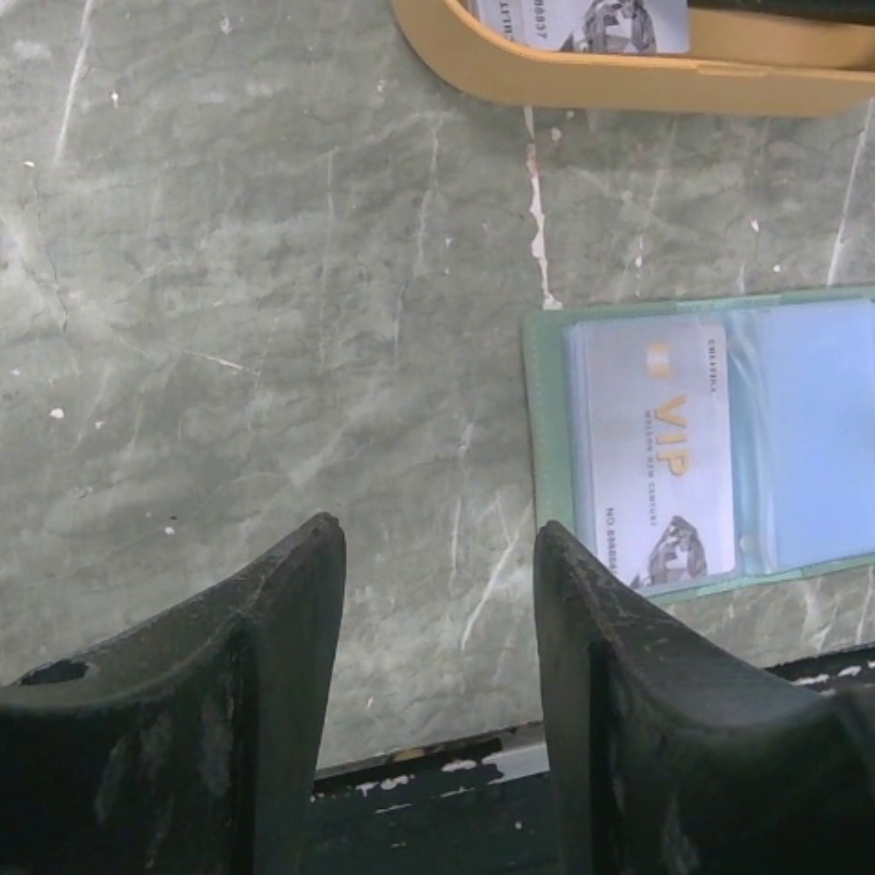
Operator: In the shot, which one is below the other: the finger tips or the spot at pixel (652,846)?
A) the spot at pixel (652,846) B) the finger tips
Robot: A
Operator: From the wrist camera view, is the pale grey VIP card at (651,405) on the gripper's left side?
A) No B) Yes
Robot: A
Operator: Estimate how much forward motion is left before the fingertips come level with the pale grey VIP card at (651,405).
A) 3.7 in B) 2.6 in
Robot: A
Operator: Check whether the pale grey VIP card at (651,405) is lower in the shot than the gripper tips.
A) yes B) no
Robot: B
